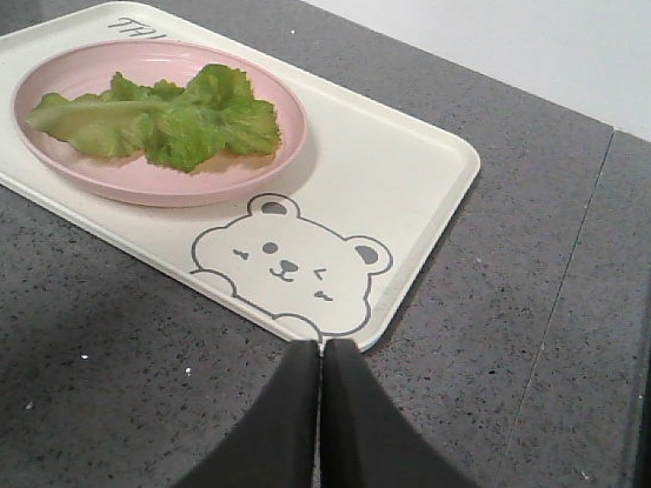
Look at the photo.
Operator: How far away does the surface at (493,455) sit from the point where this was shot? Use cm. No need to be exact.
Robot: I'd say 29 centimeters.
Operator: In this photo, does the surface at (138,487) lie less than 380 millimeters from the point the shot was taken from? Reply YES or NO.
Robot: YES
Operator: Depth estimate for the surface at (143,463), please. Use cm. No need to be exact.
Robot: The camera is 26 centimeters from the surface at (143,463).
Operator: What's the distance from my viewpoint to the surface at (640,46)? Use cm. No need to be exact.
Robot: The depth is 55 centimeters.
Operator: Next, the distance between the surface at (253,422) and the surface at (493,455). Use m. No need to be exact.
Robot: Just about 0.24 meters.
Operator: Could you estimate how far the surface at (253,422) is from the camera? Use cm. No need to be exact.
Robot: The depth is 8 centimeters.
